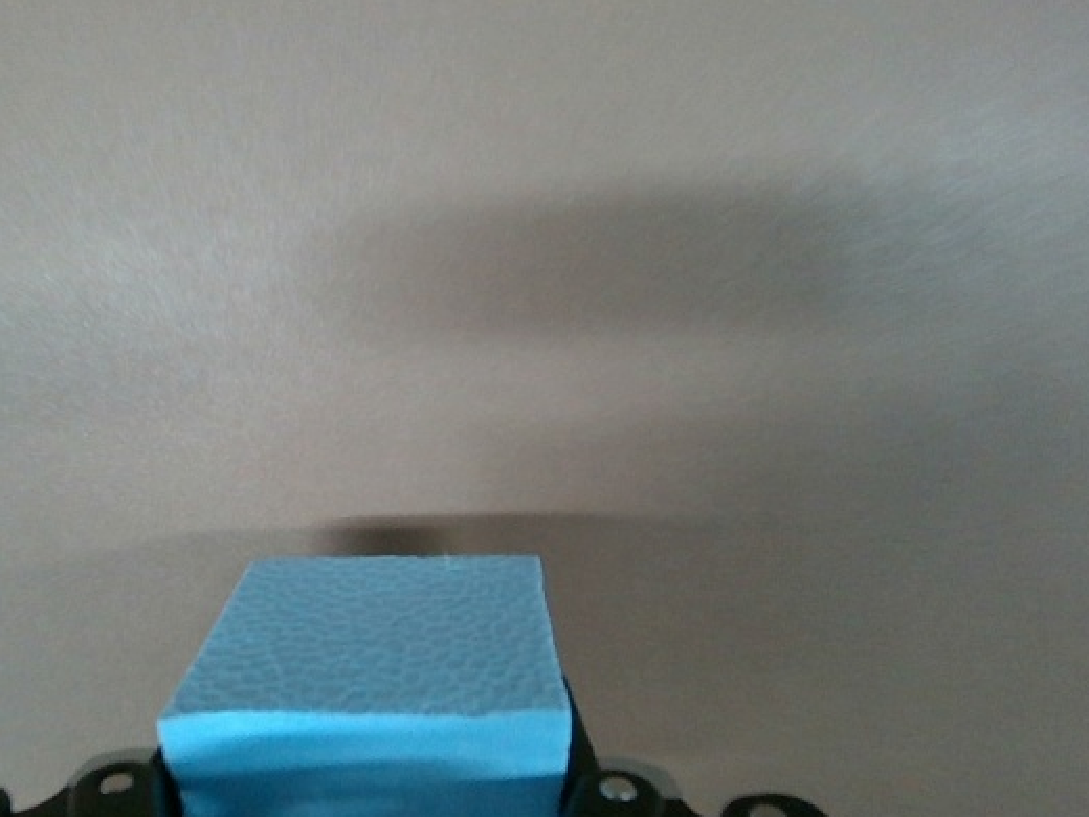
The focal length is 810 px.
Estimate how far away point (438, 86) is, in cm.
17.3
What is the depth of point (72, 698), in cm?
20.6
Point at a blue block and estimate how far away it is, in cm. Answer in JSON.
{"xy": [365, 730], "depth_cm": 11.1}
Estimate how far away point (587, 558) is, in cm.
19.3
